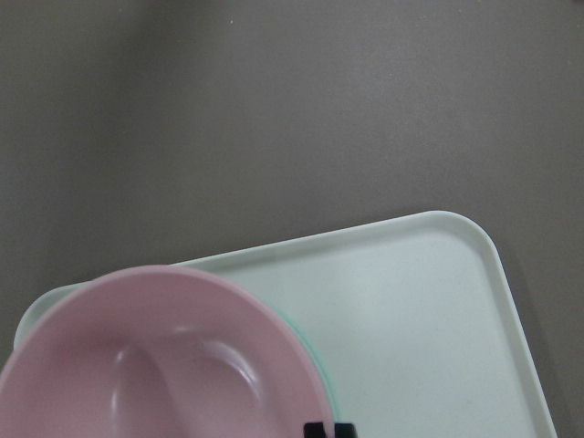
Guess how far the bowl near [155, 365] is from the lens. [inches]
Answer: 9.1 inches
Which sits in front relative to the camera, pixel [430, 116] or pixel [55, 26]?
Answer: pixel [430, 116]
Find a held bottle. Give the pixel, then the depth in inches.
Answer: not found
